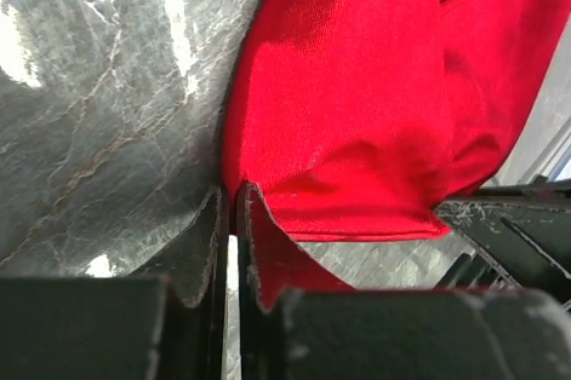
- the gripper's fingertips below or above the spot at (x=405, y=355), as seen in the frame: above
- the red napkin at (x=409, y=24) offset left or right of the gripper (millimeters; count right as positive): 70
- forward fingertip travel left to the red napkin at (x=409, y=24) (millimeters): 76
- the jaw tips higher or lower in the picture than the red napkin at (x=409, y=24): lower
